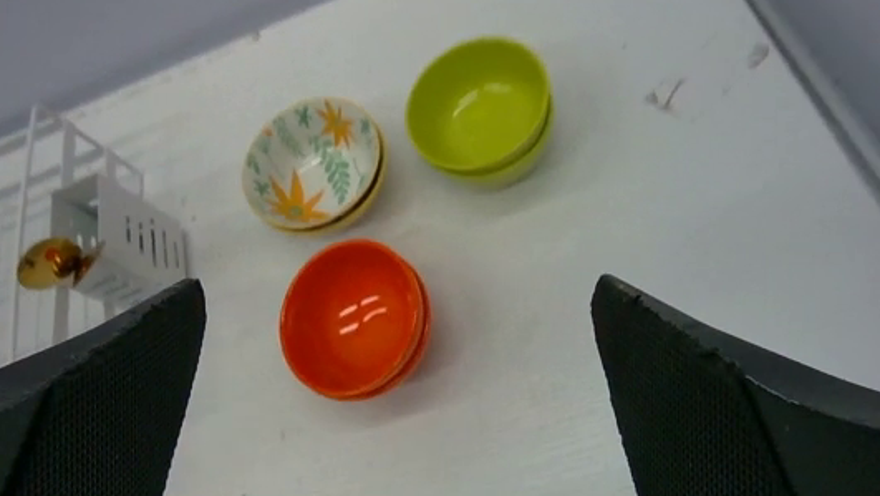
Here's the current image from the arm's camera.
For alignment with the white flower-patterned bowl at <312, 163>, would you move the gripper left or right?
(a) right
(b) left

(b) left

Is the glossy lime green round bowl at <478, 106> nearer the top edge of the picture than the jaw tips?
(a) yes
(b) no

(a) yes

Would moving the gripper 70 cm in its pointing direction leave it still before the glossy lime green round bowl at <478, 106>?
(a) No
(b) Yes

(a) No

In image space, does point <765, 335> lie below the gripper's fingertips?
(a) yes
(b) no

(a) yes

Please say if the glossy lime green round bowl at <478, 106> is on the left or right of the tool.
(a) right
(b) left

(a) right

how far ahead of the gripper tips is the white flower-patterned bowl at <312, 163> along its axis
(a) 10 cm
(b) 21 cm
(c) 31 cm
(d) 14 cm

(c) 31 cm

